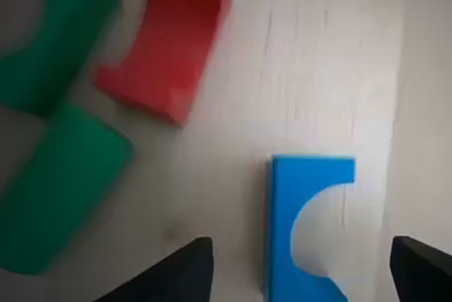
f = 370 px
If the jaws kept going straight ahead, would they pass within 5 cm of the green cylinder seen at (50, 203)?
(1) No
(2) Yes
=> (1) No
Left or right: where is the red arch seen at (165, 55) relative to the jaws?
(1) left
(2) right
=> (1) left
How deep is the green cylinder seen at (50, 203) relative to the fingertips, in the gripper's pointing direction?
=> 2.2 cm.
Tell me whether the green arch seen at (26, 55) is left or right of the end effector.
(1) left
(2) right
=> (1) left
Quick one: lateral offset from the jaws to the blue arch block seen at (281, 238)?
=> Left by 0.4 cm.
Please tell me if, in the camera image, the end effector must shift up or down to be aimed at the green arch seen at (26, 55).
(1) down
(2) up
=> (2) up
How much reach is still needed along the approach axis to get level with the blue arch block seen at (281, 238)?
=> 2.1 cm.
